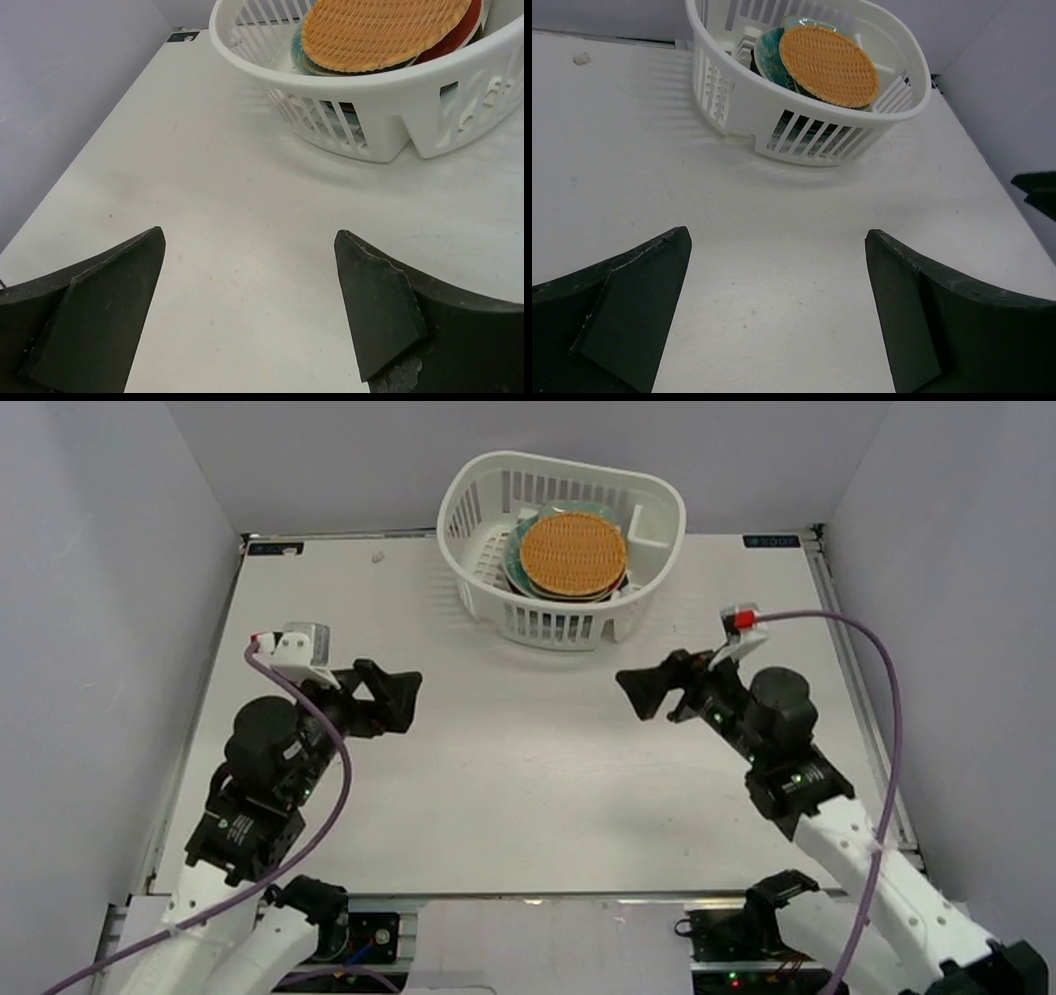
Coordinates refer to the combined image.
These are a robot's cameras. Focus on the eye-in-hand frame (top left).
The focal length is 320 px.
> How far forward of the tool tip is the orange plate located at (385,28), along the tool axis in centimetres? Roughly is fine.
27 cm
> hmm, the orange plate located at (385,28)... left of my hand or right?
Right
